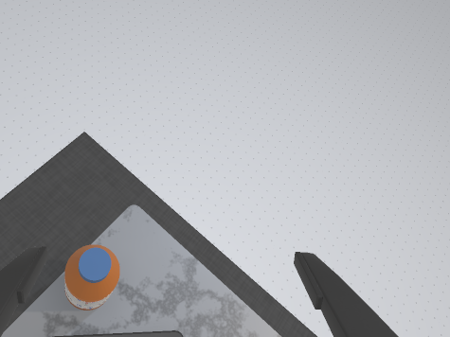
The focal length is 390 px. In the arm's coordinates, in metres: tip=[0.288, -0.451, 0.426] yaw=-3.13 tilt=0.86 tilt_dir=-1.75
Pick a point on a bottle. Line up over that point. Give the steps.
Bottle: pixel (91, 276)
Going straight down, the gripper lands at: (101, 327)
Error right in the image ≈ -0.022 m
Error up in the image ≈ 0.032 m
Image right, in the arm's axes = (cos(yaw), sin(yaw)) = (cos(-3.13), sin(-3.13)) = (-1.000, -0.012)
Image up, in the arm's axes = (-sin(yaw), cos(yaw)) = (0.012, -1.000)
Move = error right * image right + error up * image up = -0.022 * (-1.000, -0.012) + 0.032 * (0.012, -1.000) = (0.022, -0.032) m
New position = tip + move = (0.288, -0.451) + (0.022, -0.032) = (0.310, -0.483) m
Length of the move = sqrt(0.022^2 + (-0.032)^2) = 0.039 m
Lined up before moving (within 0.02 m)? 0.039 >= 0.02, so no
